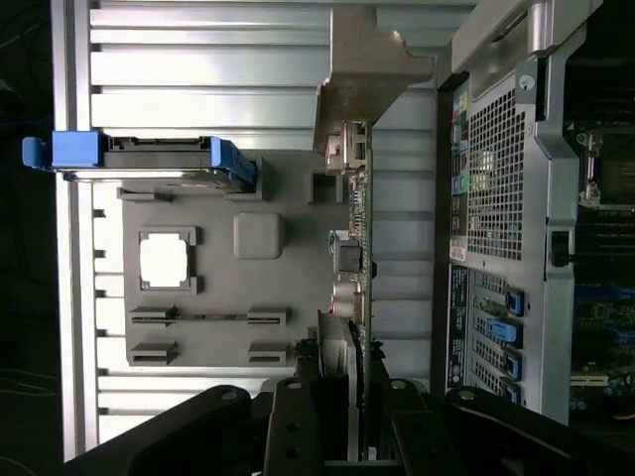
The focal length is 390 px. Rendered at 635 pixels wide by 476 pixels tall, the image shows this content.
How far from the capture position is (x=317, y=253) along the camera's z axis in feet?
1.23

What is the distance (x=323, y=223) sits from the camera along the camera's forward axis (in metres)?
0.38

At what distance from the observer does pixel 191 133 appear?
1.235 feet

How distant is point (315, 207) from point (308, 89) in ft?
0.37

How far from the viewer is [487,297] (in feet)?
1.07

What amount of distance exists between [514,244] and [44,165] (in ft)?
0.96

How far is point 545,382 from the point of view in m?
0.22

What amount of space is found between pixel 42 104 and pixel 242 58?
1.27m

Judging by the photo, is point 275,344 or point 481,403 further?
point 275,344

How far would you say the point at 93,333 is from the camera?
0.39 meters

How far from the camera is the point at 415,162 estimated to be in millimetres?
374

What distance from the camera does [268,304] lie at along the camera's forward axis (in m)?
0.38

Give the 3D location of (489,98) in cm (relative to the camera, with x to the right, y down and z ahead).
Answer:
(12.8, -10.7, 28.6)

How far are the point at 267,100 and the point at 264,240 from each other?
19.4 centimetres

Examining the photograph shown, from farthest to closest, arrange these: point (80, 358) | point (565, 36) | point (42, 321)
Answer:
point (42, 321) > point (80, 358) > point (565, 36)

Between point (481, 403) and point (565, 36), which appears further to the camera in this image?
point (565, 36)

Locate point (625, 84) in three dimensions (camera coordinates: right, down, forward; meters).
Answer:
(0.282, -0.144, 0.353)
